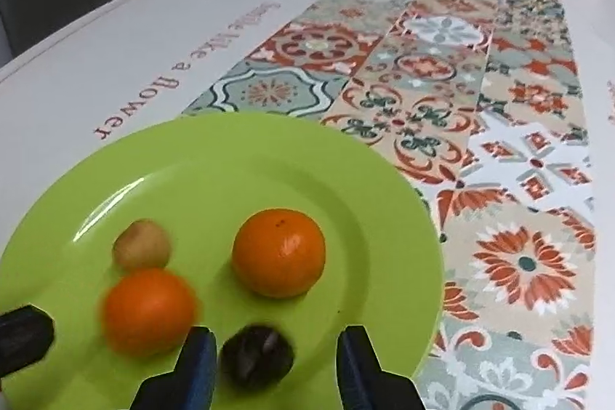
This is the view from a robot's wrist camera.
Seen from the camera, of the tan round fruit at 142,246 and the green plate at 198,174 the further one is the green plate.
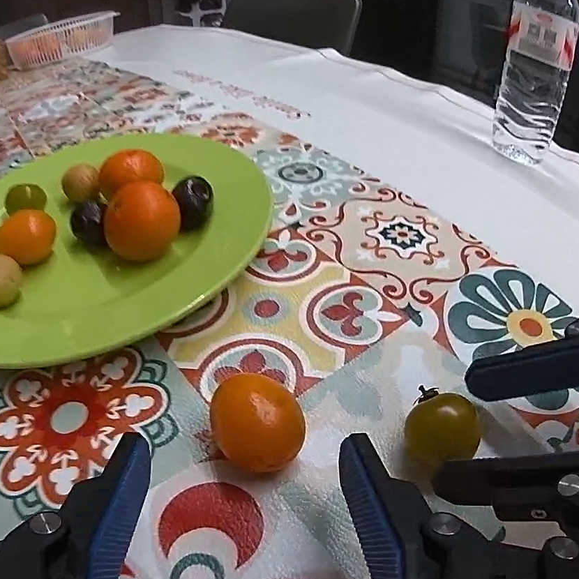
Seen from the camera, of the white basket at 61,39 and the orange fruit at 258,426 the further one is the white basket.
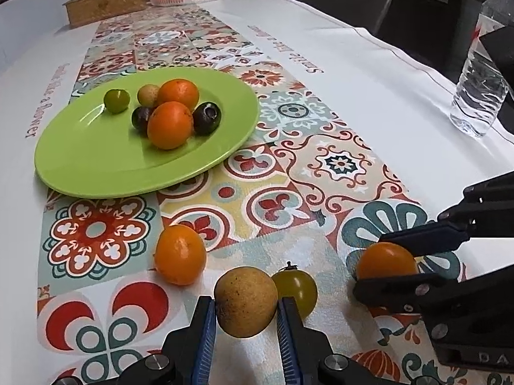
Seen from the camera, of the table runner at 305,194 and the orange fruit at 179,257 the further one is the table runner.
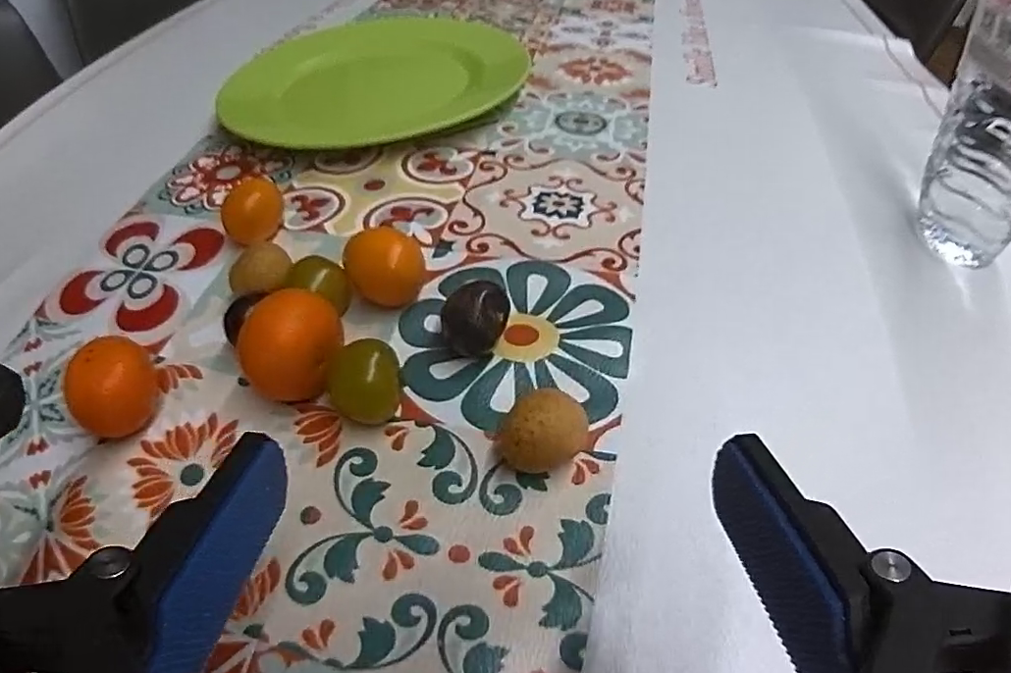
Seen from the camera, of the green plate at 384,79 and the dark round fruit at 477,310 the further one is the green plate.
